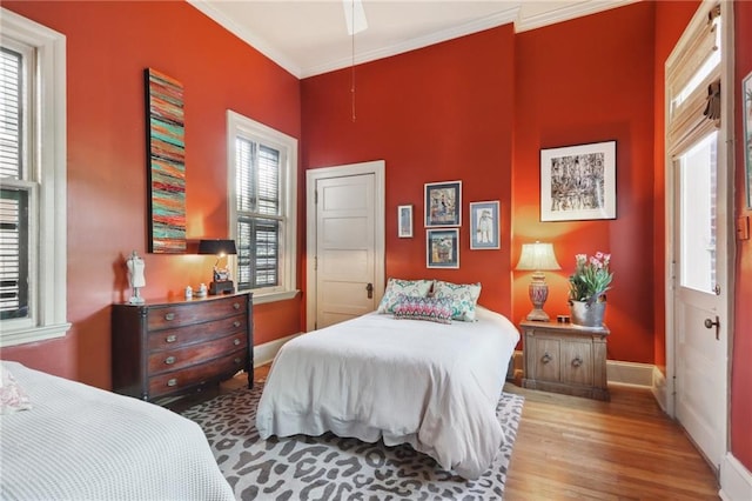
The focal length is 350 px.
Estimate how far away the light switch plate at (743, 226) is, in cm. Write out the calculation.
Endpoints: (743, 216), (743, 240)
Real size ≈ 11.9 cm
Size in pixels = 240 - 216 = 24 px
Distance = focal length × real size / size in pixels = 350 × 11.9 / 24 = 173.5 cm
